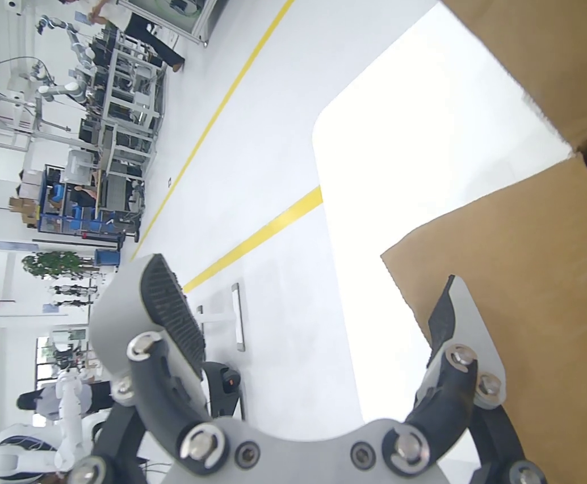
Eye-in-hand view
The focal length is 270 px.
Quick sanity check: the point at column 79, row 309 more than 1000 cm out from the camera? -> No.
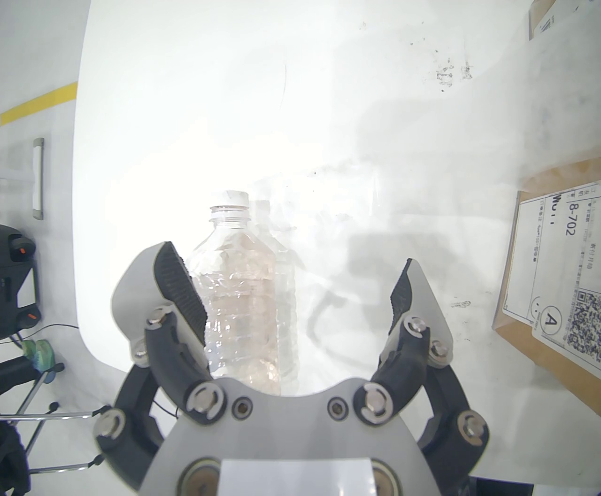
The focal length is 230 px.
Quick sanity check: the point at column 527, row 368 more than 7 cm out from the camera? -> Yes.
